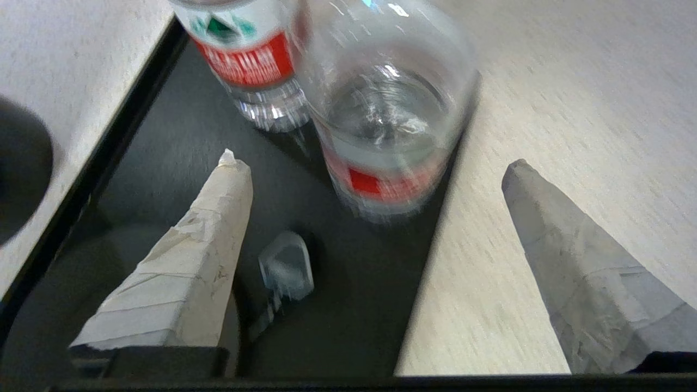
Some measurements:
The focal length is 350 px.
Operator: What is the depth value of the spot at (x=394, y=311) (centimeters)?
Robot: 20.4
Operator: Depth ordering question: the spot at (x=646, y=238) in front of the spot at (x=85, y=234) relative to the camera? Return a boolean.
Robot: True
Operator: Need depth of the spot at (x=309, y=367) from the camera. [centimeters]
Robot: 20.1
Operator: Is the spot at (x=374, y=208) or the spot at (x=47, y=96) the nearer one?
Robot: spot at (x=374, y=208)
